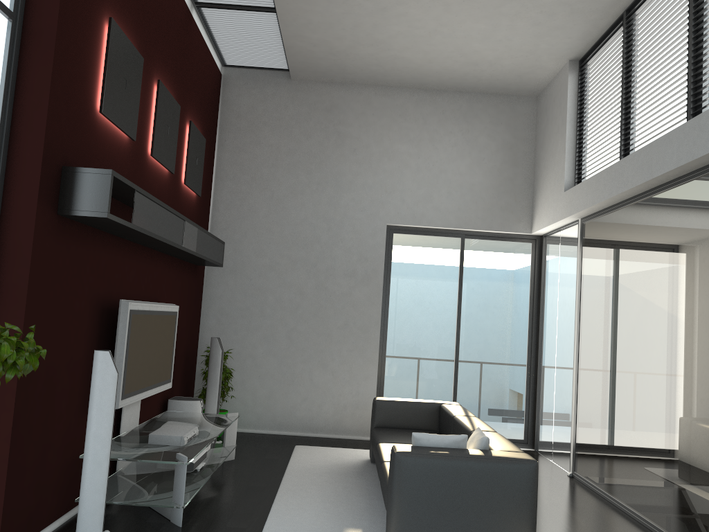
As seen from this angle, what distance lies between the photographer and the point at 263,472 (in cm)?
568

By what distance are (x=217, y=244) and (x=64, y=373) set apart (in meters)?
3.10

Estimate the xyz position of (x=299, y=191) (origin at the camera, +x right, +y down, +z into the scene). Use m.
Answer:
(-0.70, -0.95, 7.83)

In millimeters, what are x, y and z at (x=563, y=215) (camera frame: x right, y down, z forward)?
(2279, -554, 6682)

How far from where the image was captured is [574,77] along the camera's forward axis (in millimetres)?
6839

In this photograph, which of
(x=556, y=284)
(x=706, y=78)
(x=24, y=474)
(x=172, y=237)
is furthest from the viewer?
(x=556, y=284)

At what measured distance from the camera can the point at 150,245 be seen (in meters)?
5.28

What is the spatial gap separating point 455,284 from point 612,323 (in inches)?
97.6

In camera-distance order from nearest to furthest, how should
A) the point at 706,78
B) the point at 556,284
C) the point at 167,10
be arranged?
the point at 706,78 < the point at 167,10 < the point at 556,284

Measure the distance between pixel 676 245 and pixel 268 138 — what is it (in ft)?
16.5

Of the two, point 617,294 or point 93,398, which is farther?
point 617,294

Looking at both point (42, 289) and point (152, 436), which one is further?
point (152, 436)

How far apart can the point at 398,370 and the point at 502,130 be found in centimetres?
337

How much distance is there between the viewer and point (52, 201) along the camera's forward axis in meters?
3.68

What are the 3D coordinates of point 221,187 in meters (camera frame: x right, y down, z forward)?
(-1.70, -1.00, 7.82)

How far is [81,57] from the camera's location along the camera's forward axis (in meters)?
3.92

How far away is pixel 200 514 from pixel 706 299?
3850 mm

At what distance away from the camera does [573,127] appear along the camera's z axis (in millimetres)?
6791

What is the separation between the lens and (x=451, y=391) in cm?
774

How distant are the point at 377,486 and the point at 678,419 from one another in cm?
250

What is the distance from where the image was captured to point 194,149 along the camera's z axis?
6649 mm

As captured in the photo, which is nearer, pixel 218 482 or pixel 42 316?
pixel 42 316

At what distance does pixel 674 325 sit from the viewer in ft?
15.0
